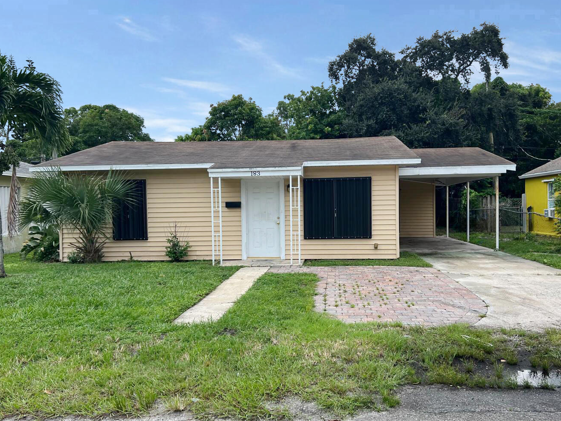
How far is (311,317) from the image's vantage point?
17.7 feet

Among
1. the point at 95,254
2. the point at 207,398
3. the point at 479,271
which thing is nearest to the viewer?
the point at 207,398

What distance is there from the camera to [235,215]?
11272mm

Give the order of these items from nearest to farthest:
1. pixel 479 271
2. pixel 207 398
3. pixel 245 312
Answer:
1. pixel 207 398
2. pixel 245 312
3. pixel 479 271

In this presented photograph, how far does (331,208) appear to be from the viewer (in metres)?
10.9

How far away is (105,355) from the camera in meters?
4.23

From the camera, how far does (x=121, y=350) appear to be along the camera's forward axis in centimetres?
439

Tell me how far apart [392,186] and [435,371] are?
754 centimetres

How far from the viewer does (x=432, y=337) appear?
4552mm

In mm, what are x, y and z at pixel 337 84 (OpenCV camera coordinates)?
(3985, -8757, 30007)

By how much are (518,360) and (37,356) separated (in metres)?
4.74

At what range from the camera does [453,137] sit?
2339cm

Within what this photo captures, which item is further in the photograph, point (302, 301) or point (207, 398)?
point (302, 301)

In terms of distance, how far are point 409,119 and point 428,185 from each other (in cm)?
839

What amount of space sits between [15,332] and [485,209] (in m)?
19.4

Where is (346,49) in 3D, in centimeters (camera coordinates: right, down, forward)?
(459, -1107, 2973)

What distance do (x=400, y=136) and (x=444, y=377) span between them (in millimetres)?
20791

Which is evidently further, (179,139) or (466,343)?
(179,139)

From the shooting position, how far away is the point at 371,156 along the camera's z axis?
1082cm

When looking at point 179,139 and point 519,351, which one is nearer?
point 519,351

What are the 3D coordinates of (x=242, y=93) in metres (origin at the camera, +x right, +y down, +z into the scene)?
(-2.83, -8.75, 32.73)

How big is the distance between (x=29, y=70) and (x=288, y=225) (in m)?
6.54

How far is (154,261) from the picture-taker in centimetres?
1143
